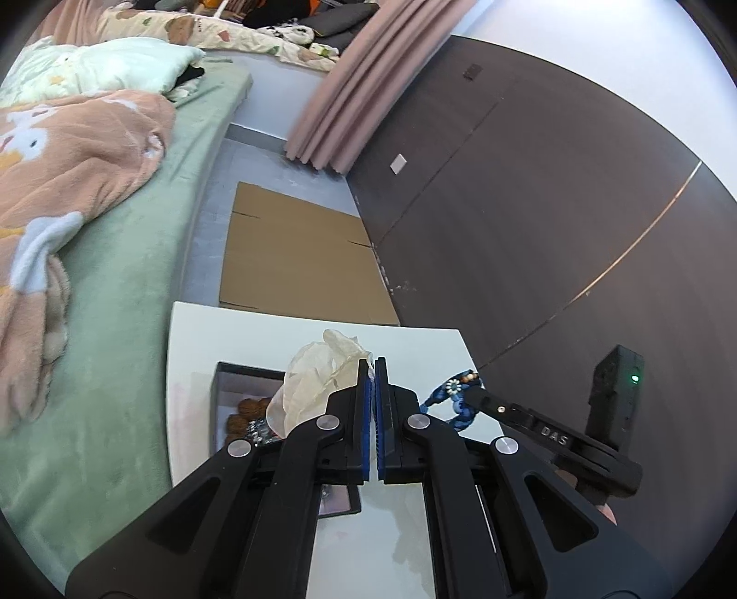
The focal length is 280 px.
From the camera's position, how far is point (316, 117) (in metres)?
1.267

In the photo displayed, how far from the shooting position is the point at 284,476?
0.183ft

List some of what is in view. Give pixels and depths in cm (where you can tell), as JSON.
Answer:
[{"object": "dark-rimmed tray", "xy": [221, 392]}, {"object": "green bed", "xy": [138, 277], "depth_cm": 23.2}, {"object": "sheer cream pouch", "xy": [318, 383]}]

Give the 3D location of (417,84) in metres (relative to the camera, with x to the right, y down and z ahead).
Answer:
(0.282, -1.223, 1.285)

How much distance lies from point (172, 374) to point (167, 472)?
9.0cm

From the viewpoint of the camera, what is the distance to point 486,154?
2.962 ft

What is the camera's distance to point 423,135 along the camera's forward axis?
1.200 m

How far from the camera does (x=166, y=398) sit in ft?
0.614

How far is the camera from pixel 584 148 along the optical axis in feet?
1.930

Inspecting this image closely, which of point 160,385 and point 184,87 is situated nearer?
point 160,385

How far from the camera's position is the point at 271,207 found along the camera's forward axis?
3.856 feet

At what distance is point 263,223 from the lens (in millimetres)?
1085

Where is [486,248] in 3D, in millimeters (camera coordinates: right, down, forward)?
(391, -158, 880)

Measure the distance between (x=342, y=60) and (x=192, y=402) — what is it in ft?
5.143

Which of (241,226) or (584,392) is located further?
(241,226)

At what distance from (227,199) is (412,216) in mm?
806

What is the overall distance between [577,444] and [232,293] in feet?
2.936

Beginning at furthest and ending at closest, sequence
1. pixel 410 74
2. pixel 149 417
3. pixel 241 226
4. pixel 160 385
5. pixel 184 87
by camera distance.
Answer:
pixel 410 74 → pixel 241 226 → pixel 184 87 → pixel 160 385 → pixel 149 417
